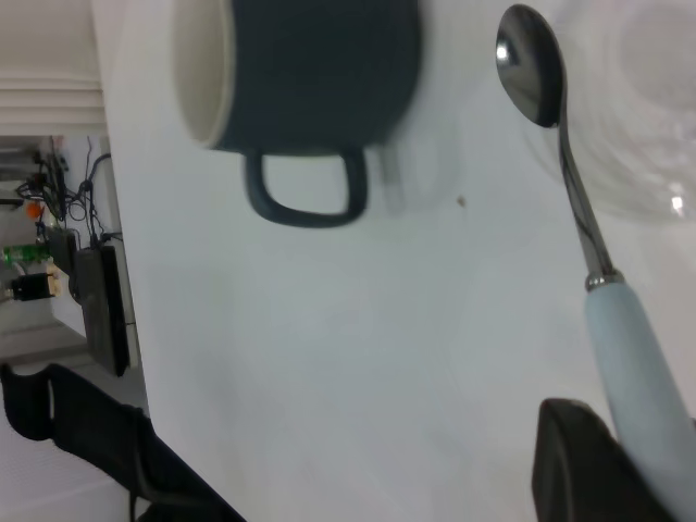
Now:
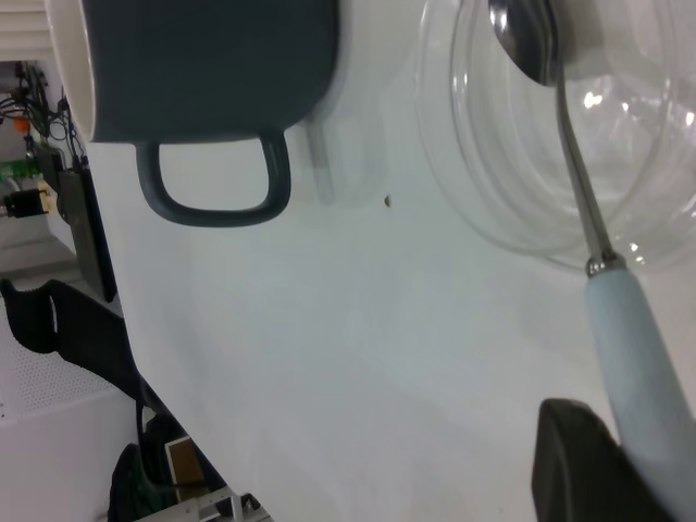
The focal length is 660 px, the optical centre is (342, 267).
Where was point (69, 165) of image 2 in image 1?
[85, 245]
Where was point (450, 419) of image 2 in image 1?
[523, 392]
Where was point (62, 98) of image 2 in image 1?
[85, 179]
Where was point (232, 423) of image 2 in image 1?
[271, 462]
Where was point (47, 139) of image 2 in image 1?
[62, 222]
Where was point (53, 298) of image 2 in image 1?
[52, 383]
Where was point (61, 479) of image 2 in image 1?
out of view
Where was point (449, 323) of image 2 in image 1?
[524, 299]
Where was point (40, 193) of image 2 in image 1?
[48, 276]
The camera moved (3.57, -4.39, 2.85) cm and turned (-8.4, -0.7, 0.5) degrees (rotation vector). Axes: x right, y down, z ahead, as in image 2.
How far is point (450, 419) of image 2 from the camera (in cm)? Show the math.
In image 1: (523, 392)
Lens distortion: small
Corrected for the turn = (523, 392) rotated by (8.4, 0.7, -0.5) degrees = (529, 292)
Disparity in y = 292 − 419 = -127 px
Pixels from centre = 292 − 267 = 25 px
Depth = (focal length × move down − pixels from centre × move ahead) ÷ disparity = (660 × (-4.39) − 25 × 2.85) ÷ (-127) = (-2897.4 − 71.25) ÷ (-127) = -2968.65 ÷ (-127) = 23.4 cm
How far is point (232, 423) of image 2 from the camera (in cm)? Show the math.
In image 1: (271, 462)
Lens distortion: small
Corrected for the turn = (271, 462) rotated by (8.4, 0.7, -0.5) degrees = (282, 361)
Disparity in y = 361 − 423 = -62 px
Pixels from centre = 361 − 267 = 94 px
Depth = (focal length × move down − pixels from centre × move ahead) ÷ disparity = (660 × (-4.39) − 94 × 2.85) ÷ (-62) = (-2897.4 − 267.9) ÷ (-62) = -3165.3 ÷ (-62) = 51.1 cm
